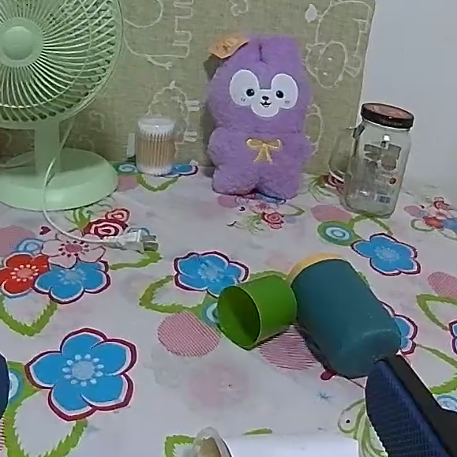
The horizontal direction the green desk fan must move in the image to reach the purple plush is right.
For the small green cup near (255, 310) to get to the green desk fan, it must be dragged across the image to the left.
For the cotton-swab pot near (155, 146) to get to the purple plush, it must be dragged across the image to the right.
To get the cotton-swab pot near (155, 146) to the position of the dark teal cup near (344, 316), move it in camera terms 0.168 m right, 0.181 m down and 0.325 m back.
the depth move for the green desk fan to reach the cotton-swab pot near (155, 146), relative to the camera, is farther
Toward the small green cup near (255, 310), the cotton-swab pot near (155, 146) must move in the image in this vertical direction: down.
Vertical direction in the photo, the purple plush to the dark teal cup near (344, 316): down.
